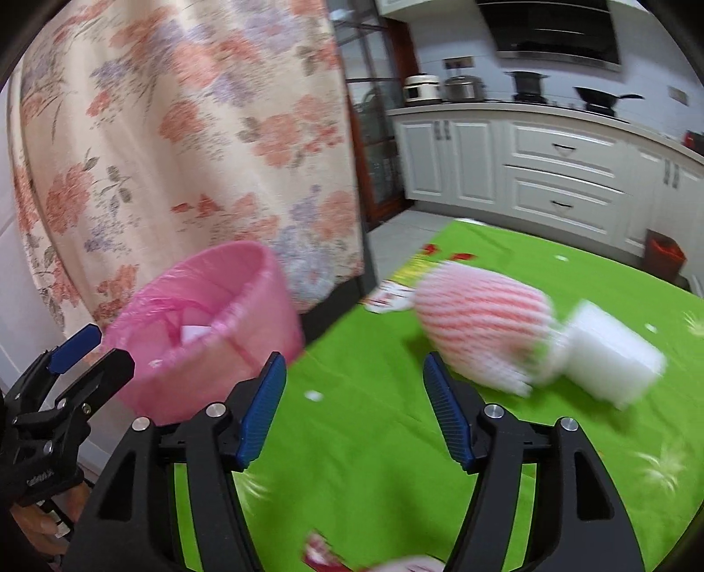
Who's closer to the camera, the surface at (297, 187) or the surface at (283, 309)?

The surface at (283, 309).

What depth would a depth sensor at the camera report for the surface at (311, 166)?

About 0.520 m.

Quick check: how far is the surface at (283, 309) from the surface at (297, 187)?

About 0.356 m.

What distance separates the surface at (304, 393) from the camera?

About 0.213 m.

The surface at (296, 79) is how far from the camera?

About 0.419 m.

